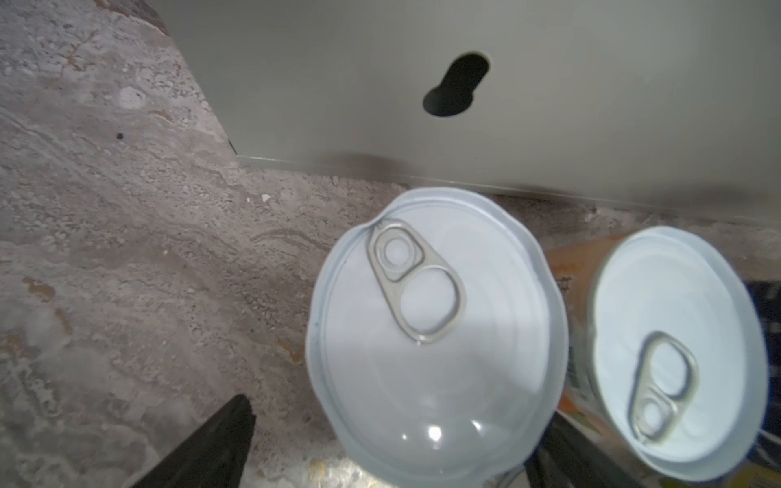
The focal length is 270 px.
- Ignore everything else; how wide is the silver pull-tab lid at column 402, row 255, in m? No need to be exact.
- 0.02 m
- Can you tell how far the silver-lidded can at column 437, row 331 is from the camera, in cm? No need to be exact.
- 7 cm
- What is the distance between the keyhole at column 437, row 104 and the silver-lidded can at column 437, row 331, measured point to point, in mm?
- 73 mm
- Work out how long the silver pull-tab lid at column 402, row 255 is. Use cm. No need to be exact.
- 3 cm
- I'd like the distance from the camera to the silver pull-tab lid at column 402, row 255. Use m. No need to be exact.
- 0.07 m
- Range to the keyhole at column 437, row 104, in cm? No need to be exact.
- 10 cm
